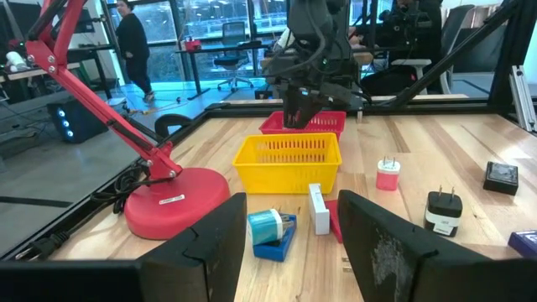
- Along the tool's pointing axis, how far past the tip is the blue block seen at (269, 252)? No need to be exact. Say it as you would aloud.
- fourteen centimetres
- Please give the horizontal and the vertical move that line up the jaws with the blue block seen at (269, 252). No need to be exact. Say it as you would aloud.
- one centimetre left and fourteen centimetres down
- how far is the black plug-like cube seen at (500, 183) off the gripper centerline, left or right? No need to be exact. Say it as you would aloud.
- thirty centimetres right
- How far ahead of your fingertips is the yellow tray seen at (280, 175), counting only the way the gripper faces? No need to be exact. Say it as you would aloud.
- twenty-five centimetres
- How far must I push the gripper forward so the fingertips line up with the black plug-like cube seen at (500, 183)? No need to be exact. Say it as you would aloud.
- twenty-three centimetres
